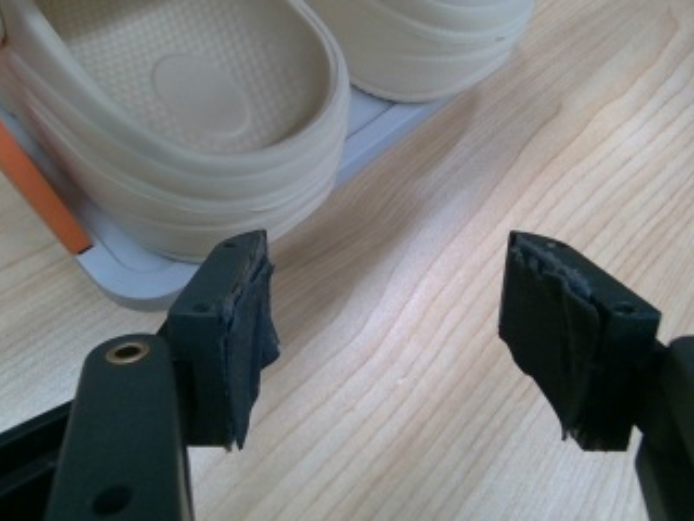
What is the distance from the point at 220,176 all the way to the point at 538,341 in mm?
85

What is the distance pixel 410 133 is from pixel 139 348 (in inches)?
6.82

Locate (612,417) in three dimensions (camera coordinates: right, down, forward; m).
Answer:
(0.043, 0.026, 0.077)

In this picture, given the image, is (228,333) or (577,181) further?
(577,181)

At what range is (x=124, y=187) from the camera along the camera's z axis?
12.8 centimetres

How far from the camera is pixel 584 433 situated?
7.9 cm

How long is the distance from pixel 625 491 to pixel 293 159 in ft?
0.524

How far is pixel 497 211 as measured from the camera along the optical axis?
0.206m

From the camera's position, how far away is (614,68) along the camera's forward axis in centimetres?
26.3

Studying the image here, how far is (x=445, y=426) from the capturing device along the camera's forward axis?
163 millimetres

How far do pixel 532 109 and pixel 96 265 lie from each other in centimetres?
20.9

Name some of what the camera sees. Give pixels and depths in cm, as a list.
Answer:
- beige slippers [174, 120]: 14.6 cm

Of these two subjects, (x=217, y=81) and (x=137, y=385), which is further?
(x=217, y=81)

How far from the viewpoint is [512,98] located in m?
0.238

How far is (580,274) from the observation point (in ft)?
0.264

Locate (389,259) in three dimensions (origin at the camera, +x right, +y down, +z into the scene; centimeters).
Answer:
(1.7, 0.0, 18.6)

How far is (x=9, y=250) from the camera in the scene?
161 millimetres
